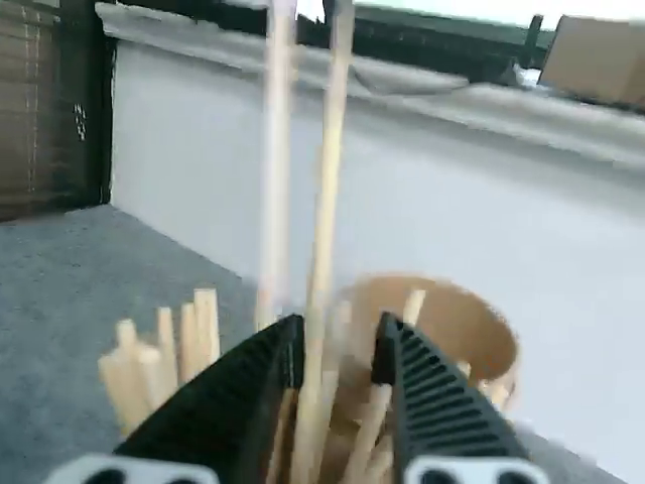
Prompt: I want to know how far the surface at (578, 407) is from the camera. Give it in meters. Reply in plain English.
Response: Depth: 0.372 metres.

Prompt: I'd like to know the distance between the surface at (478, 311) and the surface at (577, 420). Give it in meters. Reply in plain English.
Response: Just about 0.259 metres.

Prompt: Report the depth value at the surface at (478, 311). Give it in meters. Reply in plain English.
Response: 0.191 metres from the camera.

